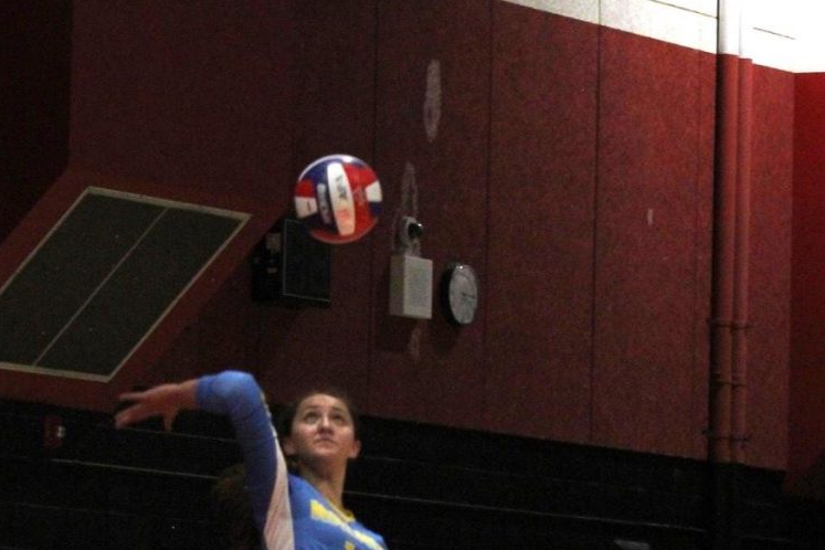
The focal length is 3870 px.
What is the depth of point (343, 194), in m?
11.571
